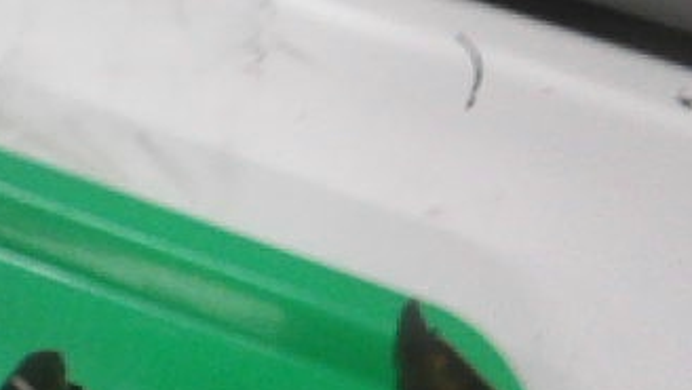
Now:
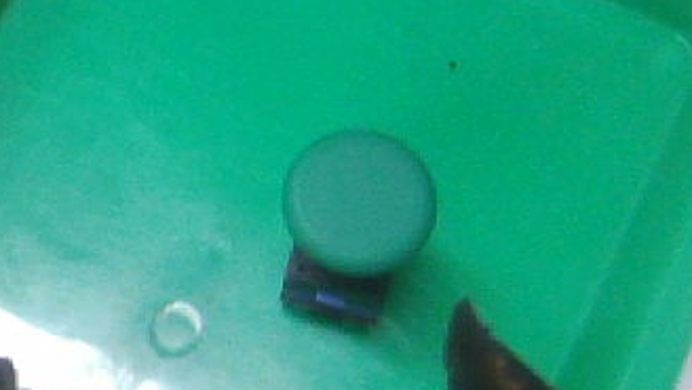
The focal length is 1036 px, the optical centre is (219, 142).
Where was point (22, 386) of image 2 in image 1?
on the gripper
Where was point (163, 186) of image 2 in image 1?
out of view
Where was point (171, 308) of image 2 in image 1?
out of view
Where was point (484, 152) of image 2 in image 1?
out of view
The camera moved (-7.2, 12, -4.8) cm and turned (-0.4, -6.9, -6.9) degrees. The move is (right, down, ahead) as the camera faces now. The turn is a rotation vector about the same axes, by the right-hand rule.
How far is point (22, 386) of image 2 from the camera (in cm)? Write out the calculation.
Same point in image 1: it moves with the camera, so can't triangulate
Depth ≈ 10.2 cm
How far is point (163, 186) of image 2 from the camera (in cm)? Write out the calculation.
Same point in image 1: out of view, so can't triangulate
Depth ≈ 33.4 cm
